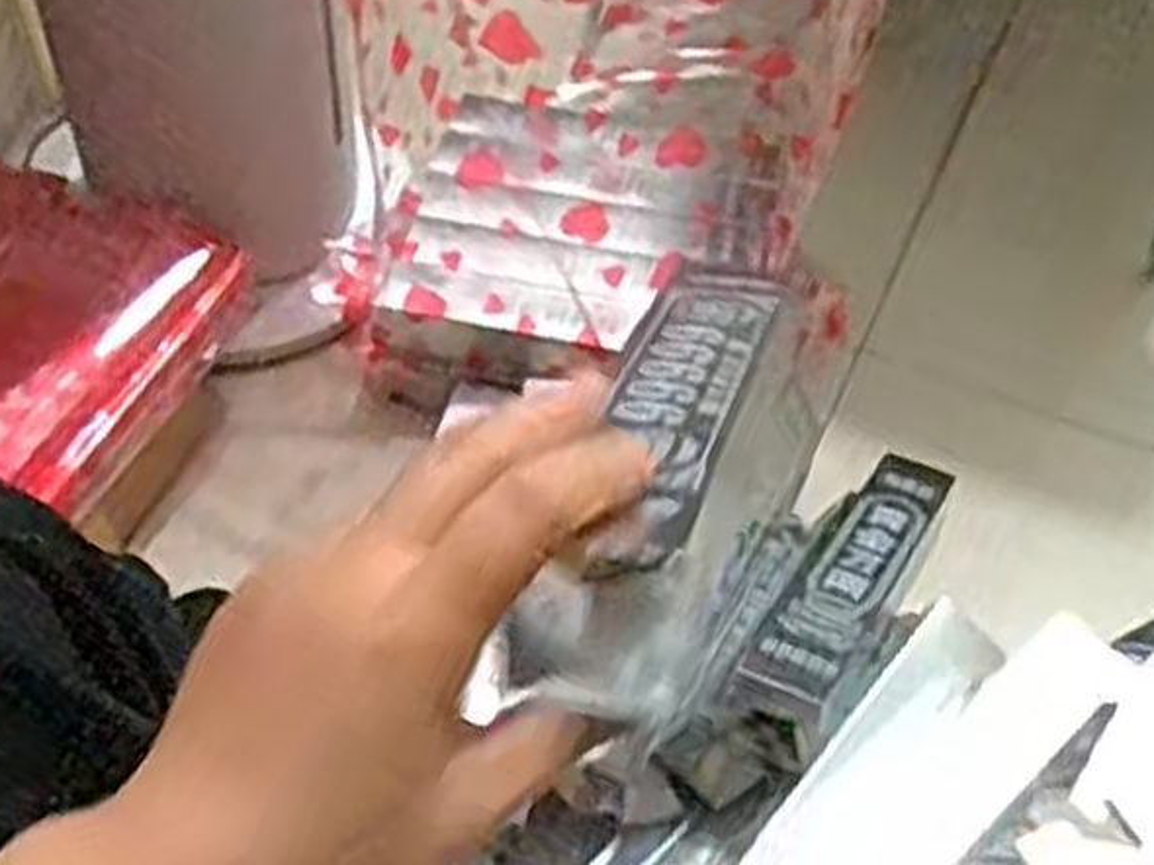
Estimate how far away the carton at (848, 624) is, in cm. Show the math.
Opposite edges: (930, 465), (773, 717)
True size ≈ 15.3 cm
Size in the image = √((930 - 773)² + (717 - 465)²) = 297 px
Focal length ≈ 1500 px
Distance = focal length × true size / size in the image = 1500 × 15.3 / 297 = 77.3 cm
